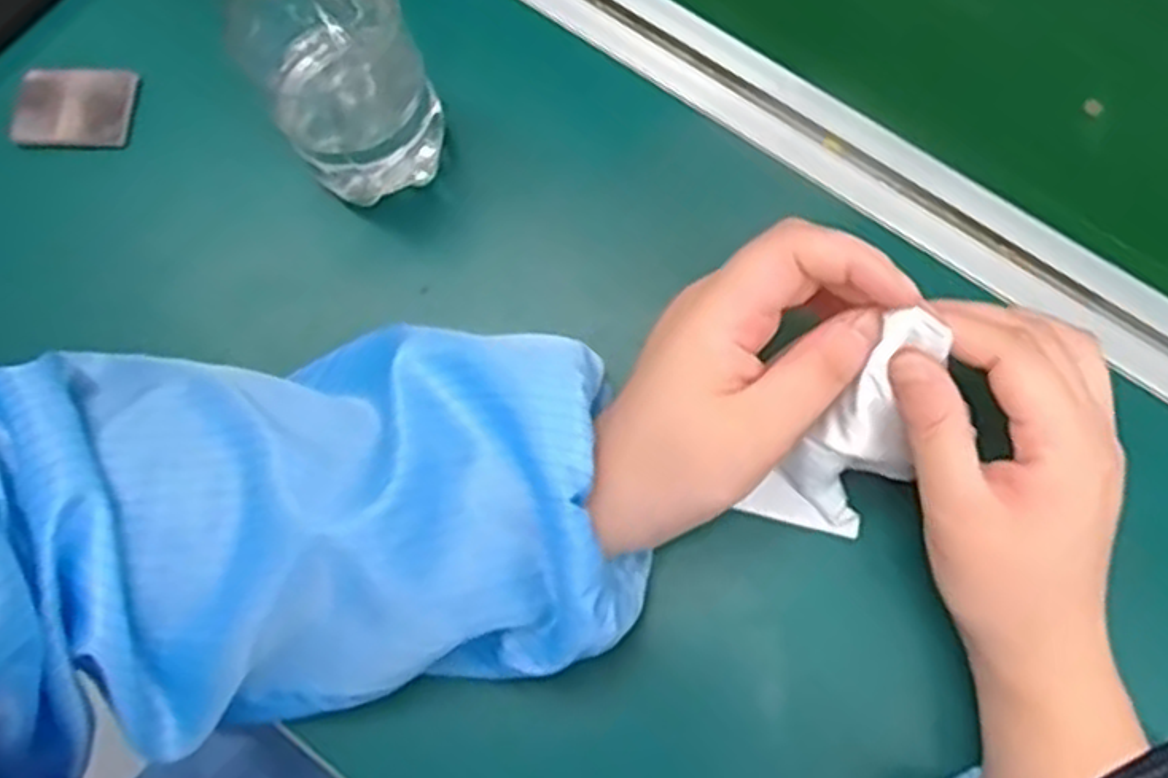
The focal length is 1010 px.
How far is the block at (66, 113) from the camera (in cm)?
43.8
